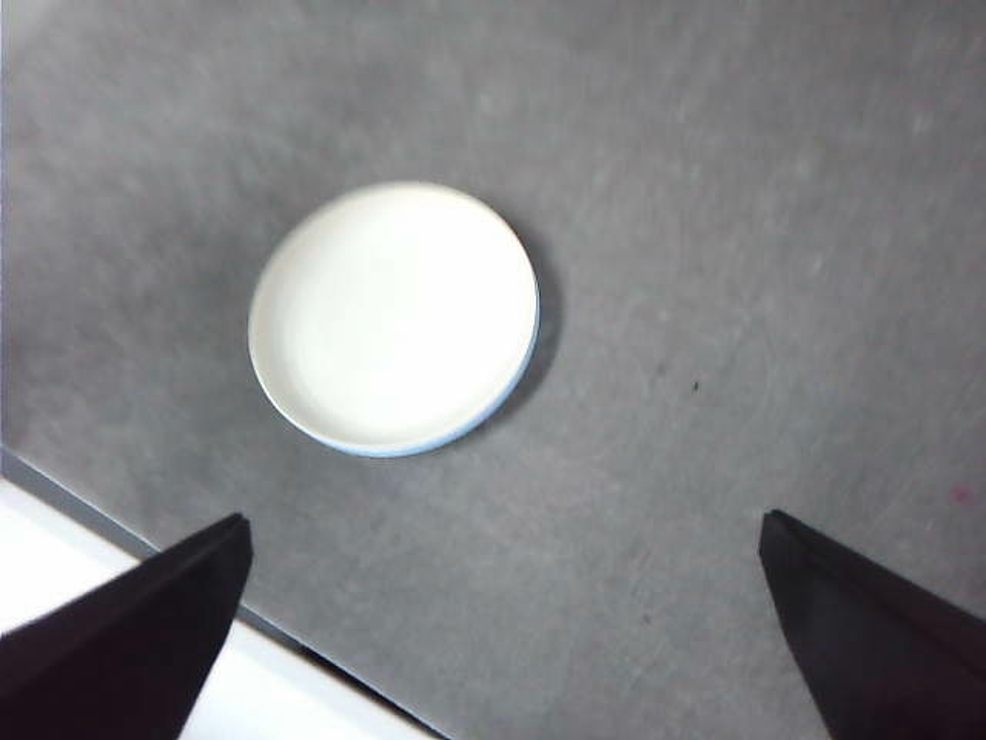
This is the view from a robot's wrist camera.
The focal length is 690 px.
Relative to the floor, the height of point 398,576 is 0.0 inches.
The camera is 17.2 inches above the floor.
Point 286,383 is 0.7 inches above the floor.
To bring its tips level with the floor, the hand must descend 12.3 inches.
